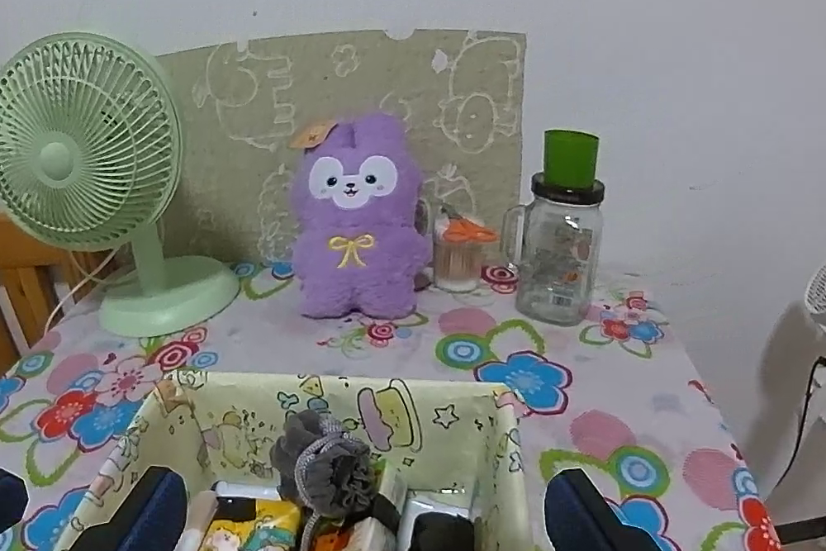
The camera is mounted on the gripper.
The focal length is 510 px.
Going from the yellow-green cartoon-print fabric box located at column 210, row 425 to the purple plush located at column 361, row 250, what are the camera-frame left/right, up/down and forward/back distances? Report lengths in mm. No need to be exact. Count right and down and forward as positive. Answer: (+89, -137, +195)
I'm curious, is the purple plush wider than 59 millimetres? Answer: yes
